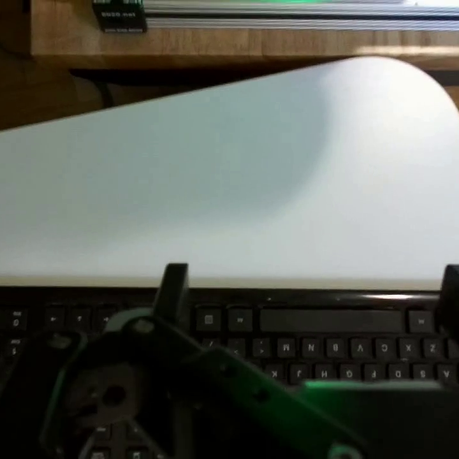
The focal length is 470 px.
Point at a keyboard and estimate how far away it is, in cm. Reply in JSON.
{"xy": [351, 335], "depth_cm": 36.0}
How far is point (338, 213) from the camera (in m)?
0.383
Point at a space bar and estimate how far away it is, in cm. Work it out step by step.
Position in the image: (323, 320)
Opposite edges: (260, 320), (402, 320)
Size in pixels = 402 − 260 = 142 px
Real size ≈ 11.0 cm
Depth = focal length × real size / size in pixels = 470 × 11.0 / 142 = 36.4 cm
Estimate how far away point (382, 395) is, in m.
0.093
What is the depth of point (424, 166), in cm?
39.1
